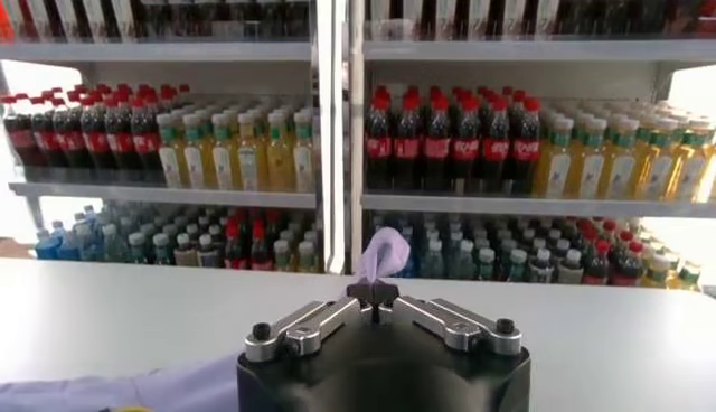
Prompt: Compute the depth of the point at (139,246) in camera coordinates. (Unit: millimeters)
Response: 1066 millimetres

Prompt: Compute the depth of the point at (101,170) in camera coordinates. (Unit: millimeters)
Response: 1016 millimetres

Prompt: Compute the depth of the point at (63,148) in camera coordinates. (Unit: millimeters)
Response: 992 millimetres

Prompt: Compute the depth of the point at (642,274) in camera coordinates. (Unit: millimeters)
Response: 929 millimetres

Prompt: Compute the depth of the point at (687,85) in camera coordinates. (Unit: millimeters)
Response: 1074 millimetres

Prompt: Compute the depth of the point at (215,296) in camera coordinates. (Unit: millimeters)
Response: 403 millimetres

